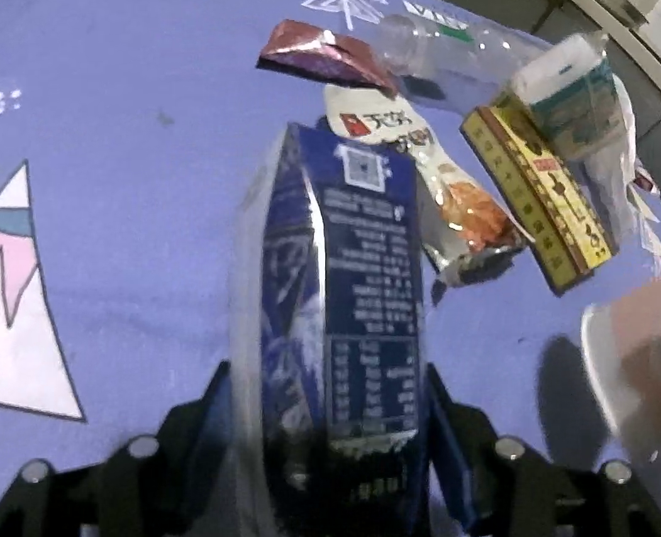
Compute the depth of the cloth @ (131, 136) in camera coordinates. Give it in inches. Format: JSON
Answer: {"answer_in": 6.2}
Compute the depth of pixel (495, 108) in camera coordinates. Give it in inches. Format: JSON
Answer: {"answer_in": 8.7}
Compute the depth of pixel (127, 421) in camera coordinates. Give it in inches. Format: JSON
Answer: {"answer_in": 4.2}
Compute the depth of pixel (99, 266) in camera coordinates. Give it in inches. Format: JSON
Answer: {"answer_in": 5.0}
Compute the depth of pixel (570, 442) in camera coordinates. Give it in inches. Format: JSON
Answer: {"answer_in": 6.4}
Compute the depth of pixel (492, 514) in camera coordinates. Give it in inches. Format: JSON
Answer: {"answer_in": 2.5}
